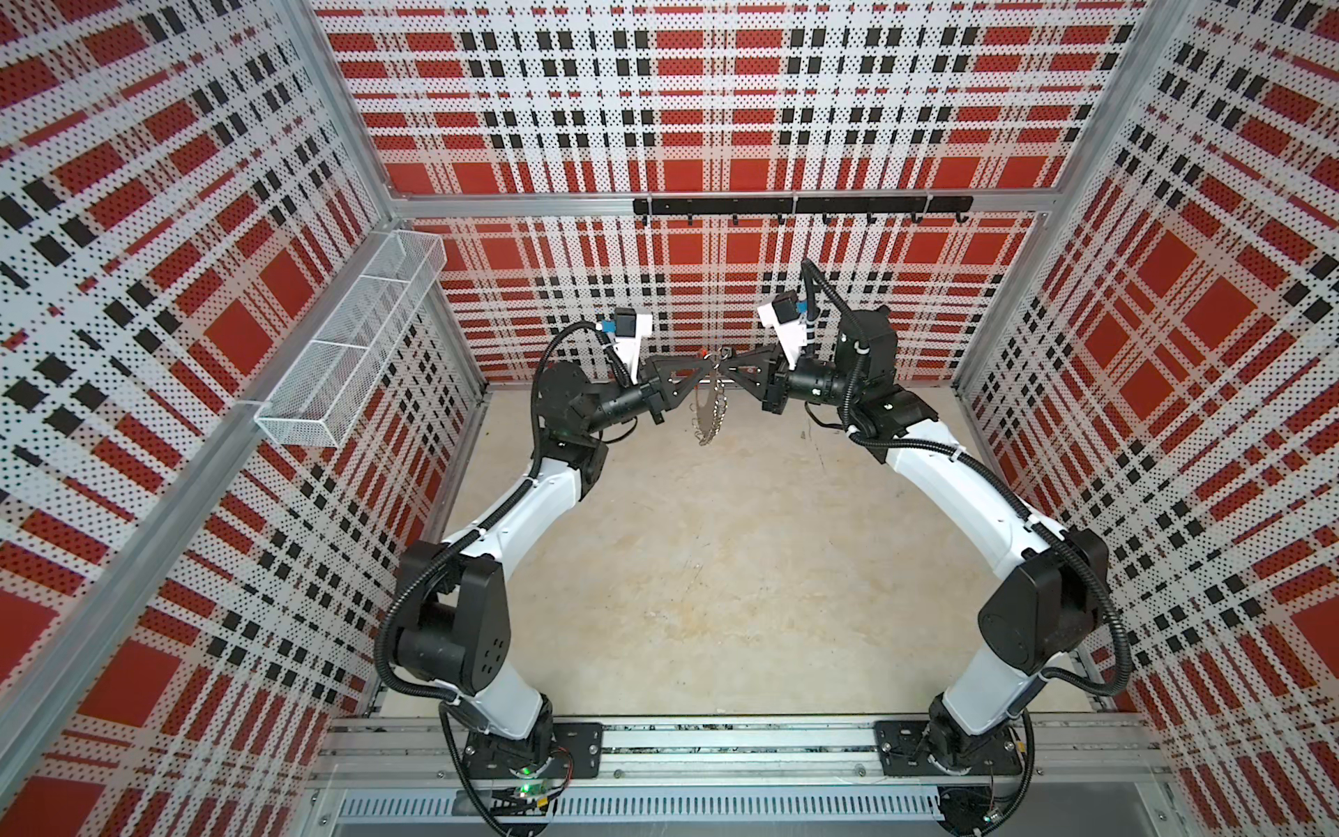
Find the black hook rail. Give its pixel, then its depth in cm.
(918, 206), 91.0 cm
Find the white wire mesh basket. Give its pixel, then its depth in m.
(318, 403), 0.698 m
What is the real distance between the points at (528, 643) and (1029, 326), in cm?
112.9
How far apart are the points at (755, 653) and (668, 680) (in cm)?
14.9
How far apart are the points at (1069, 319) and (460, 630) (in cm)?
107.2
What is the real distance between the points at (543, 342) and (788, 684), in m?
0.892
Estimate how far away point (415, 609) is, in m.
0.463
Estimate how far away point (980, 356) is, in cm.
118.0
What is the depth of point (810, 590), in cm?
91.5
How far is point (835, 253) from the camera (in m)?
1.035
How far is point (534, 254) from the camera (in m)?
1.033
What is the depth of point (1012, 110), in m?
0.824
